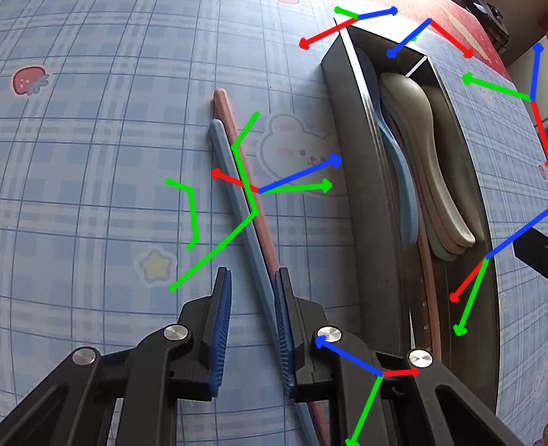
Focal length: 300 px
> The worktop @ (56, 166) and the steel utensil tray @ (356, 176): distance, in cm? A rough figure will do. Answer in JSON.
{"value_cm": 16}
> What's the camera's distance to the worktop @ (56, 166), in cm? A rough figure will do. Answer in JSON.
{"value_cm": 12}
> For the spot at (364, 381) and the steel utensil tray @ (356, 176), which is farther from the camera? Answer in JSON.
{"value": "steel utensil tray @ (356, 176)"}
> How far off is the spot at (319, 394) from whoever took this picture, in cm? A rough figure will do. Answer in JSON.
{"value_cm": 7}
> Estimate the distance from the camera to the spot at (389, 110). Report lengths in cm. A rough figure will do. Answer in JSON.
{"value_cm": 20}
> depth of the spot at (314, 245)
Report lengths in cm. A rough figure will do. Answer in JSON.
{"value_cm": 16}
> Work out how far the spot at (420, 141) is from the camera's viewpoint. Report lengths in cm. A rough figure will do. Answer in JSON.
{"value_cm": 19}
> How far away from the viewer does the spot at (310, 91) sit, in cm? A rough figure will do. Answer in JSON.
{"value_cm": 19}
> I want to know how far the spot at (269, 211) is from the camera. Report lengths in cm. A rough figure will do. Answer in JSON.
{"value_cm": 16}
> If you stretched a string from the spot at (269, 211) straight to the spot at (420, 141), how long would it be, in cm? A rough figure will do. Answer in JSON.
{"value_cm": 12}
